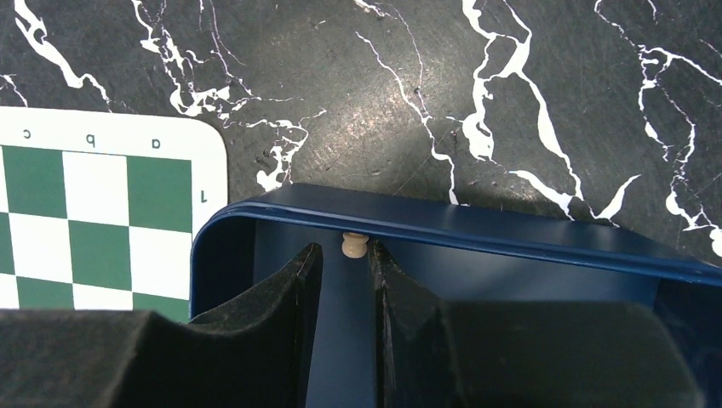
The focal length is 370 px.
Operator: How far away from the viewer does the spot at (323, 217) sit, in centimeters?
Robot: 11.4 centimeters
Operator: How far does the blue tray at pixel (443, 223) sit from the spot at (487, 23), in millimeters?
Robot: 90 millimeters
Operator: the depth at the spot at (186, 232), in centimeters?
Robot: 18.8 centimeters
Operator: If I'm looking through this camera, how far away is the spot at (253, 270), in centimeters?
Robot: 18.4 centimeters
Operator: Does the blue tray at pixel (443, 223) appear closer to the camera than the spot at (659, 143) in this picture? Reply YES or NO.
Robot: YES
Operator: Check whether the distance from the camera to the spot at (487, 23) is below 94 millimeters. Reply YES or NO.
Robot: NO
